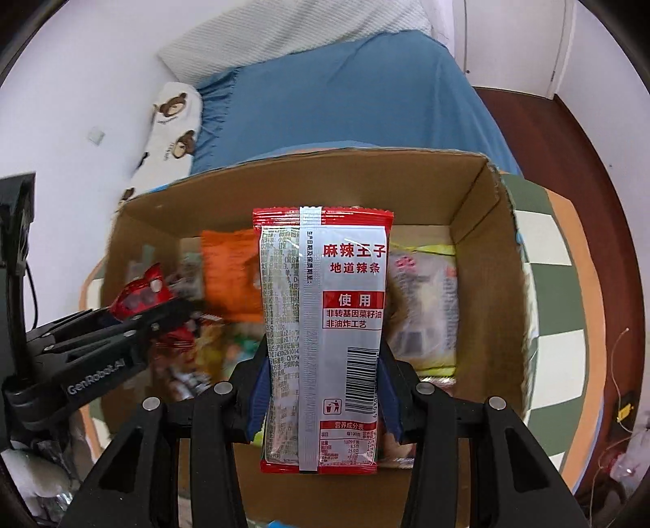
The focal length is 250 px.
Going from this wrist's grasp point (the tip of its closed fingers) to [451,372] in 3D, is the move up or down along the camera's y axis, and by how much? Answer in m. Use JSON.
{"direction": "down", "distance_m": 0.047}

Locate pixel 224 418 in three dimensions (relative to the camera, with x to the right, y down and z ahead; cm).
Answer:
(-3.0, 4.4, 6.3)

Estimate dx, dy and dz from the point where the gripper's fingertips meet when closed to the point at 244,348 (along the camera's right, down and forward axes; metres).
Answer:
(-0.078, 0.036, 0.099)

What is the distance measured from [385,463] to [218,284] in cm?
22.6

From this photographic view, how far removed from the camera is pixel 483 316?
0.15 meters

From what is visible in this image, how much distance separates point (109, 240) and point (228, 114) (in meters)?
1.02

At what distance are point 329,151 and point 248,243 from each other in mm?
113

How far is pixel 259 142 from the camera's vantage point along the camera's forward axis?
2.649ft

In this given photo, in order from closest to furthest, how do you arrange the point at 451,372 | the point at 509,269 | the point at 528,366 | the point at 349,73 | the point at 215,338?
the point at 528,366, the point at 509,269, the point at 451,372, the point at 215,338, the point at 349,73

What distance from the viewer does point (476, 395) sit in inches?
5.69

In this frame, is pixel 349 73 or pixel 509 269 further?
pixel 349 73

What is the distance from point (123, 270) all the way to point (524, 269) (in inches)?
13.15

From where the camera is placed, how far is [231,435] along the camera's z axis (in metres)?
0.06

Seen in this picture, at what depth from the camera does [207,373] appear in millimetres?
186

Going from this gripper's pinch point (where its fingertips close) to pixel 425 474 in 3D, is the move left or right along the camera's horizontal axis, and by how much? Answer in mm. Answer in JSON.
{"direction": "right", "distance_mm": 22}

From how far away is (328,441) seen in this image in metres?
0.10

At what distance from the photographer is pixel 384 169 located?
0.489 feet

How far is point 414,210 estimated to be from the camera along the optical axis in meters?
0.20

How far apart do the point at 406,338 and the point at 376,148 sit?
12.4cm

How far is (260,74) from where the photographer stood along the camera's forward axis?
0.93 meters

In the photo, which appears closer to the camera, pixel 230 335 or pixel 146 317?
pixel 146 317

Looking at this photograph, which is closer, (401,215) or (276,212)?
(276,212)

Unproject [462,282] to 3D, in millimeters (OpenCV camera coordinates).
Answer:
(115, 7, 187)

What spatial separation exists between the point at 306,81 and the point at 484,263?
3.481ft

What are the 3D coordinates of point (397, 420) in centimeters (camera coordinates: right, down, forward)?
(2.2, 4.5, 6.5)

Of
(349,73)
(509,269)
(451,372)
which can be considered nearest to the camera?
(509,269)

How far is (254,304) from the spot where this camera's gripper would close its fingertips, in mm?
110
